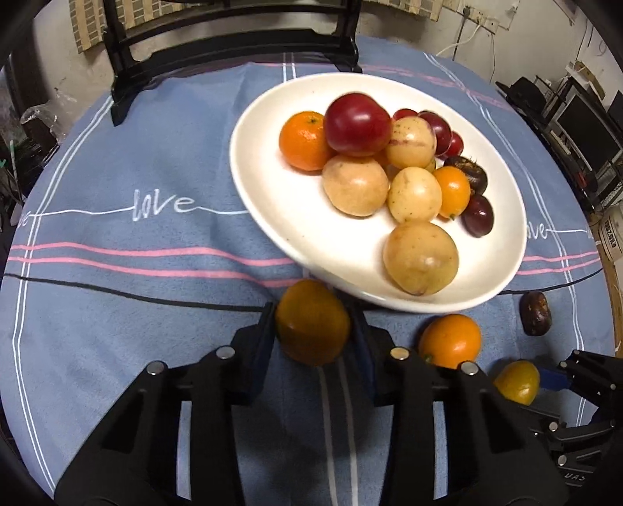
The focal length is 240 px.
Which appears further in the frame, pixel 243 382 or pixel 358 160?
pixel 358 160

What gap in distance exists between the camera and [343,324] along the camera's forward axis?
104 mm

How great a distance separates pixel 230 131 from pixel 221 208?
84 mm

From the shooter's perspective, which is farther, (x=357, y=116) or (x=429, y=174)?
(x=429, y=174)

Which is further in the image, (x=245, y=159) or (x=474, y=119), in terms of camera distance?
(x=474, y=119)

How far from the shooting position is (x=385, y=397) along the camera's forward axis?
6.4cm

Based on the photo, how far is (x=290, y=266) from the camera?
5.74 inches

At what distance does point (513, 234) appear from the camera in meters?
0.143

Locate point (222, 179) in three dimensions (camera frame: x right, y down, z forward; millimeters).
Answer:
(-68, -52, 170)

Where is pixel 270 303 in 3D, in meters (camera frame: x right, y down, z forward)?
(-0.020, 0.028, 0.116)

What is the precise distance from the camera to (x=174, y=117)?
20.3cm

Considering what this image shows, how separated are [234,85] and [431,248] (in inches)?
11.18

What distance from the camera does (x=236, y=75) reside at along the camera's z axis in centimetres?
25.2

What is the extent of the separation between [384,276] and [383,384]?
77 millimetres

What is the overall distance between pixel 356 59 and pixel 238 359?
354mm

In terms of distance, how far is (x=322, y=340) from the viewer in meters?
0.097

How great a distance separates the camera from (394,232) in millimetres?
130
